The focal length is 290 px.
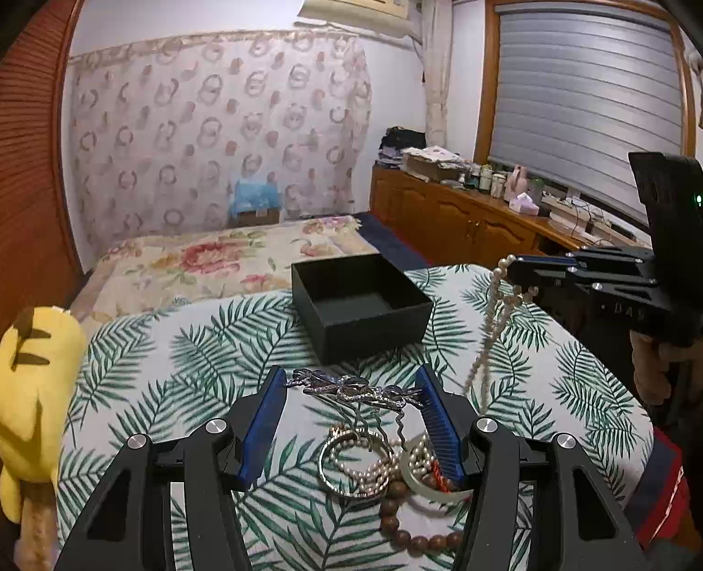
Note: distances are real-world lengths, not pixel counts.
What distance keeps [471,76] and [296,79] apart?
1.30m

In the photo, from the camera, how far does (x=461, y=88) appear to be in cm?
170.9

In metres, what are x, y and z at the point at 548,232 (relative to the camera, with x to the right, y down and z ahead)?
(0.923, -0.262, 1.087)

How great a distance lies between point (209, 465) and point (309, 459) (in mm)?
170

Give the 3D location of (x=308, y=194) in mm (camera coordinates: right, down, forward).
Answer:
(-338, -714, 2143)

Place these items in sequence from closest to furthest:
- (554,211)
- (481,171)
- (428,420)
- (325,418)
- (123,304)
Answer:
(428,420), (325,418), (123,304), (554,211), (481,171)

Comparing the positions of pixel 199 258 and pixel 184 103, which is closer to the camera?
pixel 199 258

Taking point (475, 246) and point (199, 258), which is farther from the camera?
point (475, 246)

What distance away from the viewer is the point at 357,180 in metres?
2.29

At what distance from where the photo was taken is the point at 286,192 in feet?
6.82

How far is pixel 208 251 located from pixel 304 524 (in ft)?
3.94

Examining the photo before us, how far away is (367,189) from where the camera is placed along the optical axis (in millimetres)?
2370

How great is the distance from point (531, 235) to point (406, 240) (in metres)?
1.02

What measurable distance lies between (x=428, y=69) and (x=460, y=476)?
8.290 feet

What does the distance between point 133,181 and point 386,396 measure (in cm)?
219.7

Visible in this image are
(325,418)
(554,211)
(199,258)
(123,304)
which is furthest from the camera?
(554,211)

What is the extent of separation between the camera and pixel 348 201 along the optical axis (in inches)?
90.10

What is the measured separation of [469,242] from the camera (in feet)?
5.04

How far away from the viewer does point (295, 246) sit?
1.24m

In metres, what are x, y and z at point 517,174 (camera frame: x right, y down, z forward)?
(0.975, -0.669, 1.379)

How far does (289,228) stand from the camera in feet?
4.58

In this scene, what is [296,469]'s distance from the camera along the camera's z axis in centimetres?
18.7

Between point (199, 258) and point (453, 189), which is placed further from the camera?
point (453, 189)
